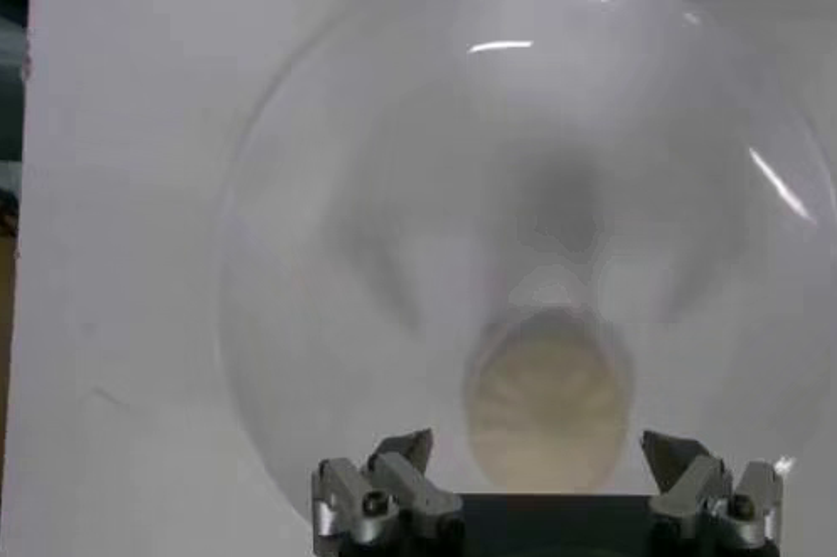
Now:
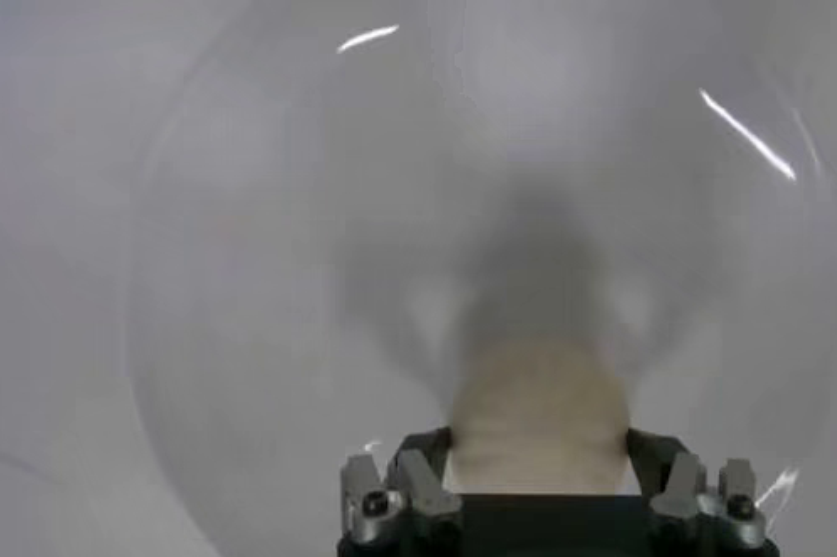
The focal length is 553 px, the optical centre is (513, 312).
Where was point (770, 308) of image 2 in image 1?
[777, 322]
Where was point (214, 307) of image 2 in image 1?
[287, 273]
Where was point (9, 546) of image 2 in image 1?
[91, 464]
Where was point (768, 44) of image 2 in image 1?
[799, 84]
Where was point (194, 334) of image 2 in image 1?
[267, 295]
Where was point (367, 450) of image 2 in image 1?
[407, 413]
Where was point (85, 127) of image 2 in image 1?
[187, 103]
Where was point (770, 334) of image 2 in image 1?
[774, 345]
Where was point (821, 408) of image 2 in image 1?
[813, 416]
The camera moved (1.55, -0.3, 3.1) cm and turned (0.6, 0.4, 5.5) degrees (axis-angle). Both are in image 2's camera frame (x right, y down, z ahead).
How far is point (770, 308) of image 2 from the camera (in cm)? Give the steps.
Match in image 1: (777, 322)
Lens distortion: small
Corrected for the turn = (777, 322) rotated by (-0.6, -0.4, -5.5) degrees = (772, 303)
Parallax in y = 303 - 308 = -5 px, too small to triangulate
Depth by eye ≈ 27.3 cm
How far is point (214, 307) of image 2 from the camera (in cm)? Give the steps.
Match in image 1: (287, 273)
Lens distortion: small
Corrected for the turn = (287, 273) rotated by (-0.6, -0.4, -5.5) degrees = (280, 301)
Parallax in x = 280 - 214 = 66 px
Pixels from centre = 280 - 513 = -233 px
Depth = (focal length × move right - pixels from centre × move ahead) / parallax = (553 × 1.55 - (-233) × 3.1) / 66 = (857.15 - (-722.3)) / 66 = 1579.45 / 66 = 23.9 cm
